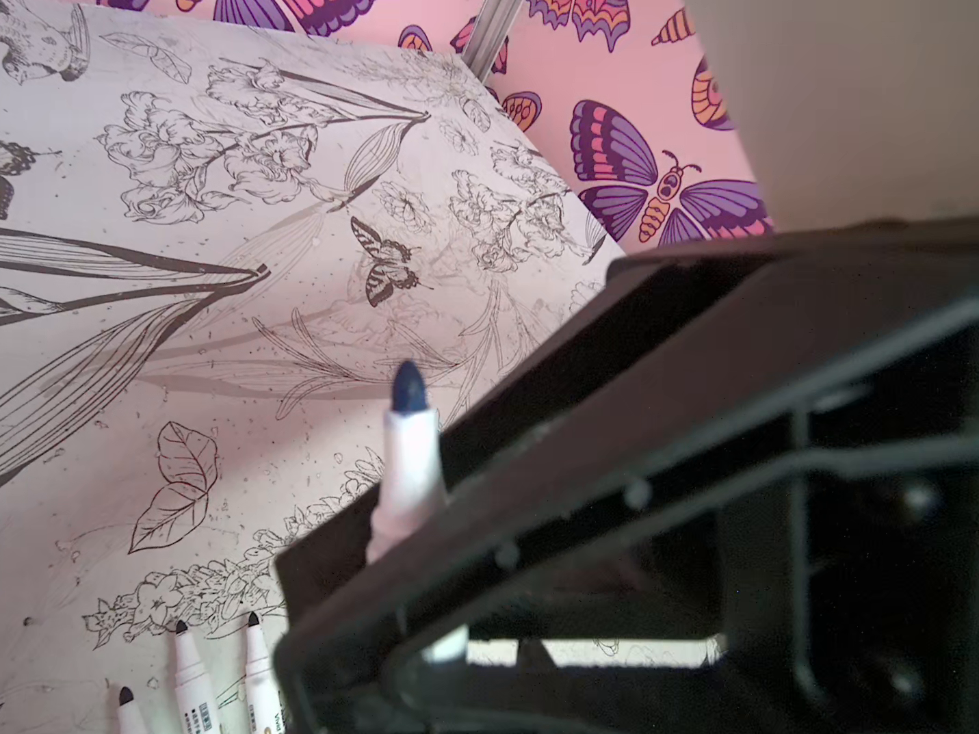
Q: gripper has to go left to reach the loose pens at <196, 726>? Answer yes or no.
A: yes
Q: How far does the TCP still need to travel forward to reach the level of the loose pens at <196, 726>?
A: Something like 5 cm.
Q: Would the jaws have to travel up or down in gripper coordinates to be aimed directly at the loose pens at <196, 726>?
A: Go down.
